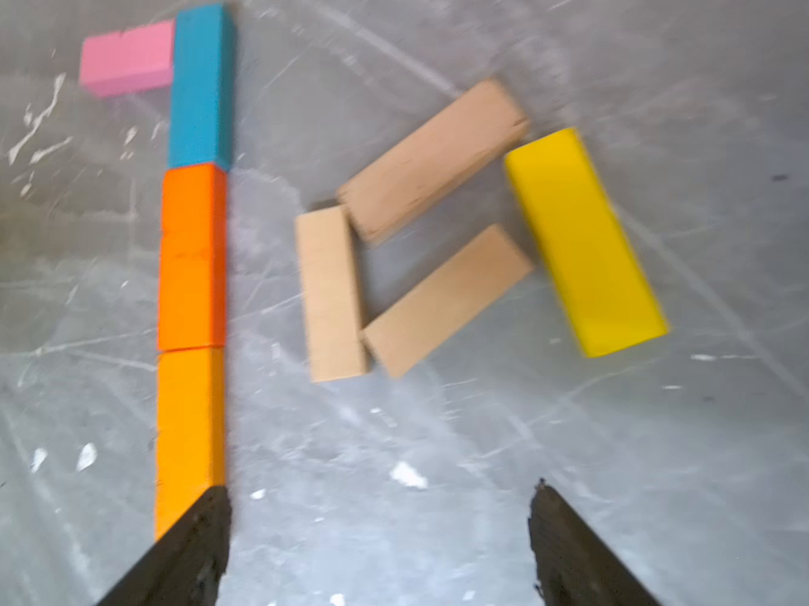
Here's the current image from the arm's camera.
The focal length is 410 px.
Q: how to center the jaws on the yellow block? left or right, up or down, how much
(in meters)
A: 0.089 to the right, 0.023 up
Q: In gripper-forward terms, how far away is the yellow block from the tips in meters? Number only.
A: 0.099
